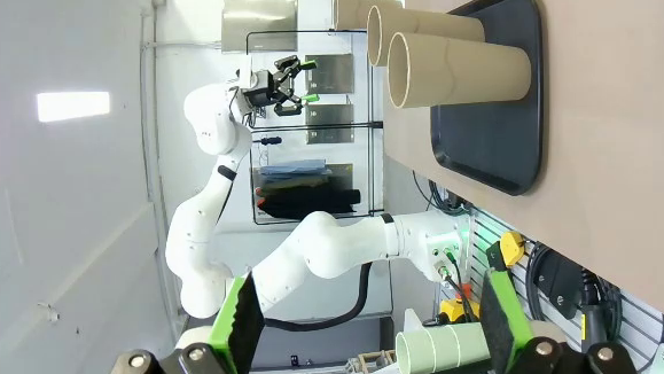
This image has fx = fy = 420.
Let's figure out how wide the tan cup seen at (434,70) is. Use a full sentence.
The tan cup seen at (434,70) has a width of 0.071 m.

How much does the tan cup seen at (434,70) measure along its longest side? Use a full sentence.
At its longest, the tan cup seen at (434,70) measures roughly 0.171 m.

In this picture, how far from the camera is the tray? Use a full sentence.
The camera depth at the tray is 0.576 m.

